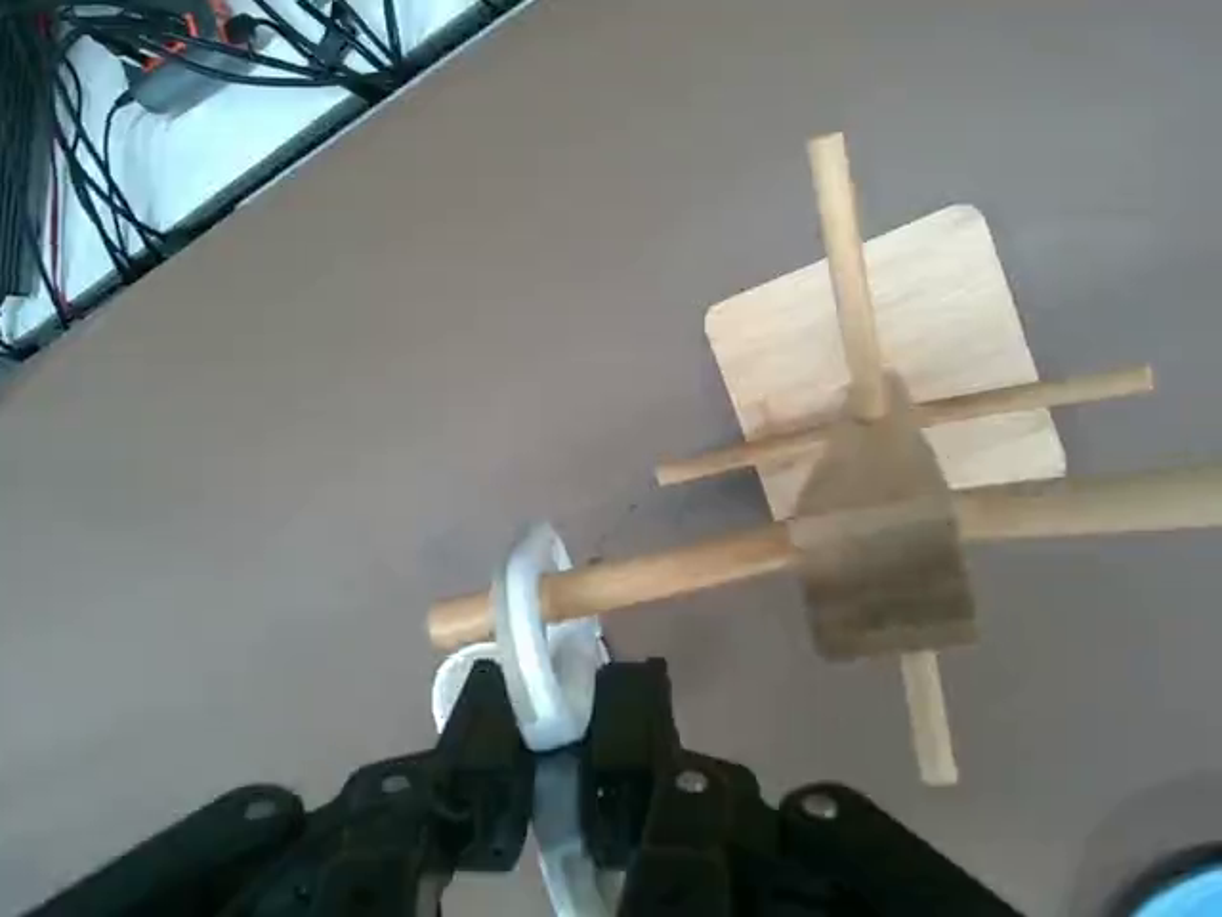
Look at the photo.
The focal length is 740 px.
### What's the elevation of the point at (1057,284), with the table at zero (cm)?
0.0 cm

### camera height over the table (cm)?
45.2 cm

